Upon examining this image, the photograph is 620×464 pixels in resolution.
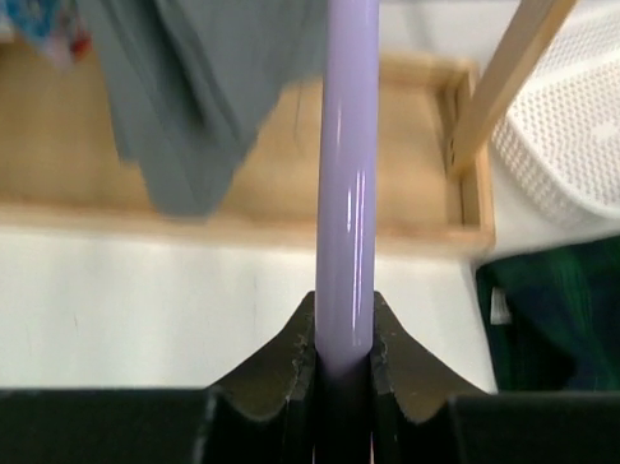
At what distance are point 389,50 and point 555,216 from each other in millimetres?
296

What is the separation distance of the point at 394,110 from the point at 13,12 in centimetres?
40.5

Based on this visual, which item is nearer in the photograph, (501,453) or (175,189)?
(501,453)

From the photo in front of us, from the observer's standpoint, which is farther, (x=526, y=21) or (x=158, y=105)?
(x=526, y=21)

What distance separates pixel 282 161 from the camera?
0.552 meters

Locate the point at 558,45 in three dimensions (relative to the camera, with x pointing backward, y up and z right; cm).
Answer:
(-59.8, 23.5, 31.0)

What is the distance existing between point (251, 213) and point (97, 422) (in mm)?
472

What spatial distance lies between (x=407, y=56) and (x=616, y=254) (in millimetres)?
323

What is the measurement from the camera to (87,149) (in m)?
0.542

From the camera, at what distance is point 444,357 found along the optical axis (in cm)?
48.2

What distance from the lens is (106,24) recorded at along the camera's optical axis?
0.213 m

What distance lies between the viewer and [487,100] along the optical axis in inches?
17.66

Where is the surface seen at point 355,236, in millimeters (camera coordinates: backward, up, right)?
(-101, -1, 9)

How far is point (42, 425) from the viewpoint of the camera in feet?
0.112

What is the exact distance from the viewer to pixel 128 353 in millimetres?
467

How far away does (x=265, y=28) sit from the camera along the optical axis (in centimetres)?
25.5

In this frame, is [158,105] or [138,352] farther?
[138,352]
